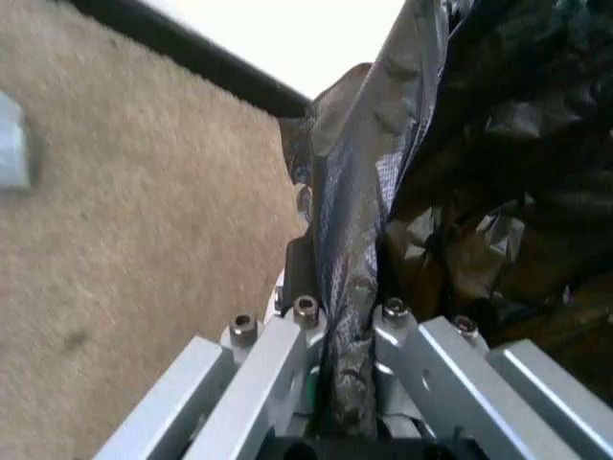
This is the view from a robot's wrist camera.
The photo places the spot at (186, 150) at a depth of 43 cm.
Relative to the camera, the spot at (72, 193) sits at a depth of 34 cm.
The range from the camera to the spot at (20, 221) is 31 cm.
Between the spot at (33, 412) and the spot at (202, 201), the lens is nearest to the spot at (33, 412).
Between the spot at (202, 201) and the spot at (33, 412), the distance is 23 cm.
The vector from the spot at (186, 150) to the spot at (248, 183) has a length of 9 cm.
